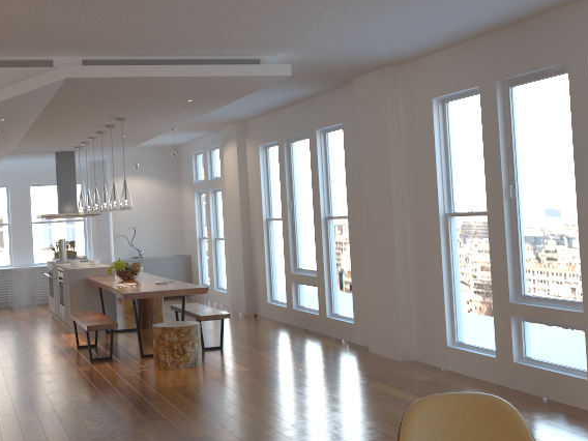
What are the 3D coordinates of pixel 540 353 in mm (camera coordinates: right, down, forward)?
(1797, 969, 6899)

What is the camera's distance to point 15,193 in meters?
16.1

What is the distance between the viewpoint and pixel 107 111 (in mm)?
9027

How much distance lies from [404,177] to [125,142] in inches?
218

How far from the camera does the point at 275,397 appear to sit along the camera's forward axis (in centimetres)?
718

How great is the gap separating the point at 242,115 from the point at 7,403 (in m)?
5.63

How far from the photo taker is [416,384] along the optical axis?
24.4ft

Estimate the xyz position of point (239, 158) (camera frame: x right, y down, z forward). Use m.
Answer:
(-0.77, -0.87, 12.95)

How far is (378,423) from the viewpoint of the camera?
617 centimetres

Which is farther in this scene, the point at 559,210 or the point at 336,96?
the point at 336,96

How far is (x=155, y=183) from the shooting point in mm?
16470

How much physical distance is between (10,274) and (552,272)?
11.6 m

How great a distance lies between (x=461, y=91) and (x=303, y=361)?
2.95m

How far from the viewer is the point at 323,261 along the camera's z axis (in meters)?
10.5

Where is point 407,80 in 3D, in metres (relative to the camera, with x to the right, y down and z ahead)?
(1.02, -1.27, 8.38)

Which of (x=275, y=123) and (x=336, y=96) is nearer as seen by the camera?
(x=336, y=96)

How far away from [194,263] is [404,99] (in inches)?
329

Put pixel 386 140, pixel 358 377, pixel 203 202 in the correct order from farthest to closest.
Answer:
pixel 203 202 > pixel 386 140 > pixel 358 377

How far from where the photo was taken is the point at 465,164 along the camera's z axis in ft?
25.5

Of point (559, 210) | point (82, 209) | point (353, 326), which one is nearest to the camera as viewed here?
point (559, 210)

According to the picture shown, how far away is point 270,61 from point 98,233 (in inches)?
387

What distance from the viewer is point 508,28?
22.5ft

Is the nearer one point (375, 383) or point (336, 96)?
point (375, 383)
